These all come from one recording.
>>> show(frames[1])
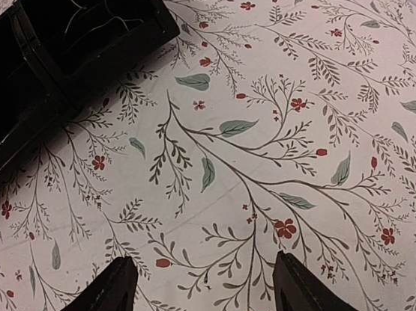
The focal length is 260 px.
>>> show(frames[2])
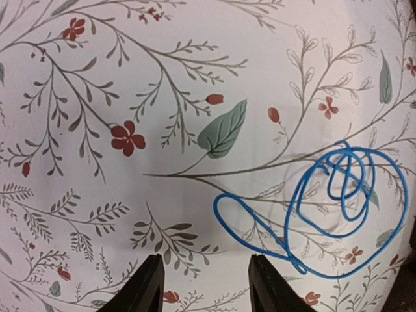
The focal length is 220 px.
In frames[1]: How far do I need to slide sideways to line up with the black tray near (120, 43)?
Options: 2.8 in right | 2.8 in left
2.8 in left
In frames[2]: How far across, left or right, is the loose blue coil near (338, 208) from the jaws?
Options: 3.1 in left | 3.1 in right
3.1 in right
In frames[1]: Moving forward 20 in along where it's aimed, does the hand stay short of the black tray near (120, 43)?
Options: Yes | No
No
